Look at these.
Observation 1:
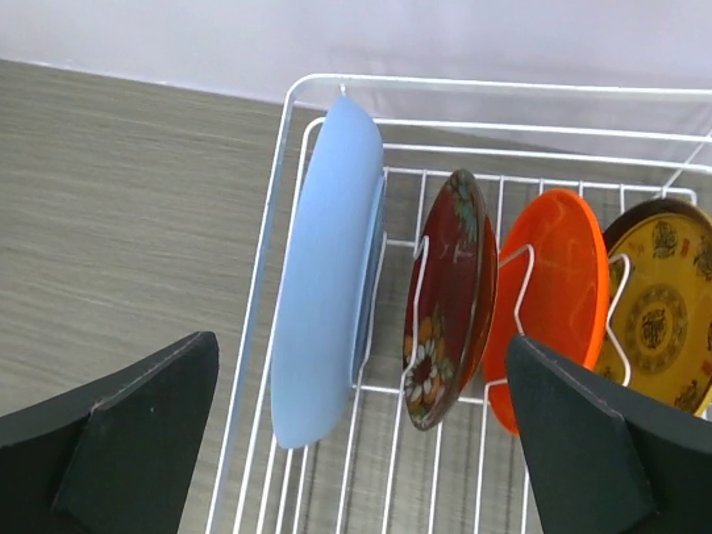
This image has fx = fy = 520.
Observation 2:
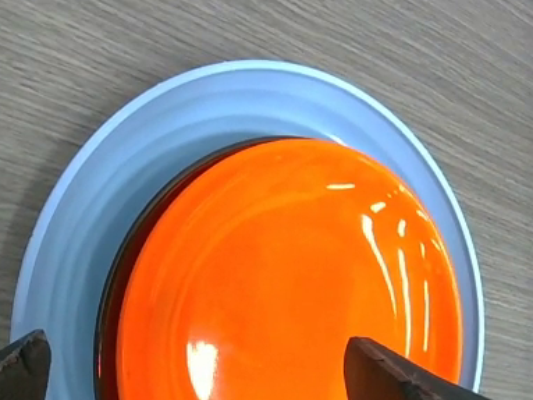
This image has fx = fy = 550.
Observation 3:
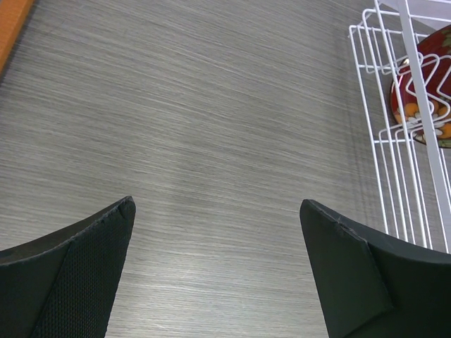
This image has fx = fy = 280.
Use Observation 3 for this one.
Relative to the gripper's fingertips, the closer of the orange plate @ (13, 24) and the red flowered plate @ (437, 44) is the orange plate.
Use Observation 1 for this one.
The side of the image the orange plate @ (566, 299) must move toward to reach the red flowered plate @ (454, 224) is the left.
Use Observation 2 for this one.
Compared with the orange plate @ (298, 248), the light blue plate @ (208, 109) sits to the left in the photo.
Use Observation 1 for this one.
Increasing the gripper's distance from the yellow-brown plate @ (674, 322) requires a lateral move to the left.
